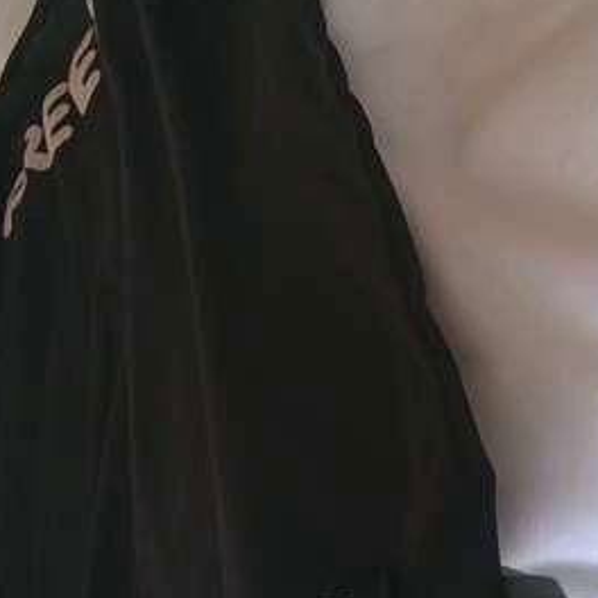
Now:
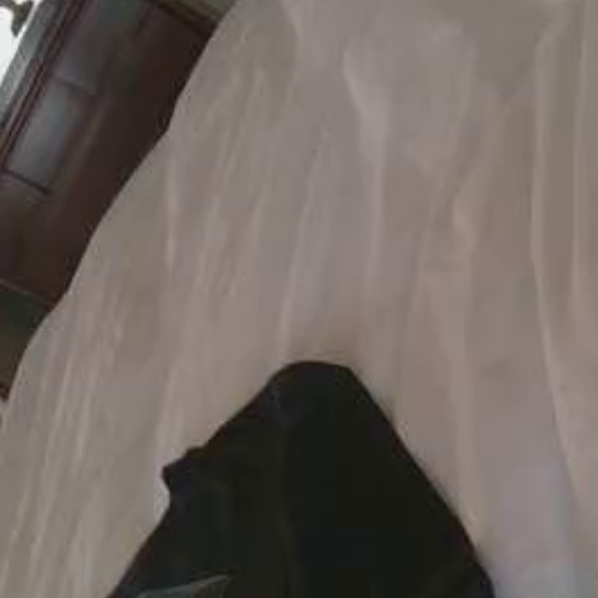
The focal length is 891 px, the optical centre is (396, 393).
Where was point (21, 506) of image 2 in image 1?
out of view
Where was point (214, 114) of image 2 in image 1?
out of view
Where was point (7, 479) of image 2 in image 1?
out of view
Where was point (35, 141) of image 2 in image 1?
out of view
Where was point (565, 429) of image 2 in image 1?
out of view
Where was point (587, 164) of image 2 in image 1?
out of view
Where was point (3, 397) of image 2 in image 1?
out of view
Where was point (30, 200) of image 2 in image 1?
out of view
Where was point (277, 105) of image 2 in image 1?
out of view
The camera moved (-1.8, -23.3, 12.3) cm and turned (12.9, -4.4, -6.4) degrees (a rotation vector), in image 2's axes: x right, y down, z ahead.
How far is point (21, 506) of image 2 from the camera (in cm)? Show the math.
In image 1: out of view, so can't triangulate
Depth by eye ≈ 107.4 cm
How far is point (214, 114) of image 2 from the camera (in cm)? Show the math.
In image 1: out of view, so can't triangulate
Depth by eye ≈ 103.7 cm
